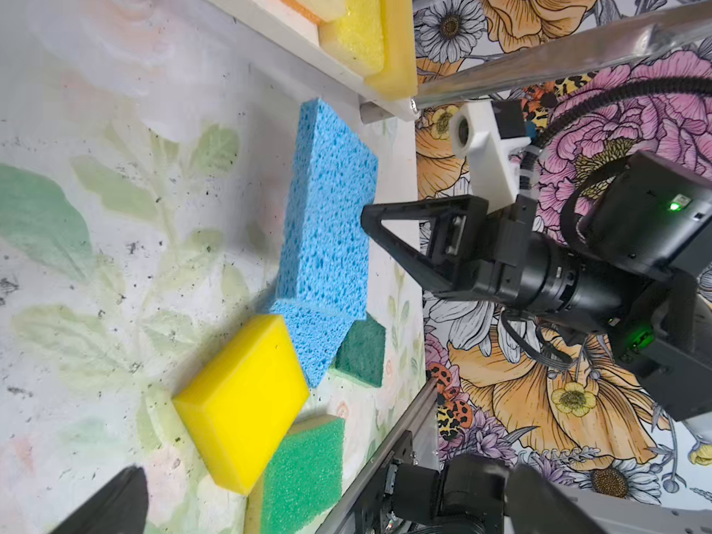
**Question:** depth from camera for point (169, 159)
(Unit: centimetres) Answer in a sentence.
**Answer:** The z-distance from the camera to point (169, 159) is 20.8 centimetres.

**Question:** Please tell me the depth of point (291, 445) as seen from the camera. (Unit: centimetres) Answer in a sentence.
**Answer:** Looking through the camera, point (291, 445) is about 27.1 centimetres away.

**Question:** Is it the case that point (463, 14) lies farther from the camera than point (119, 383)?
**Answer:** yes

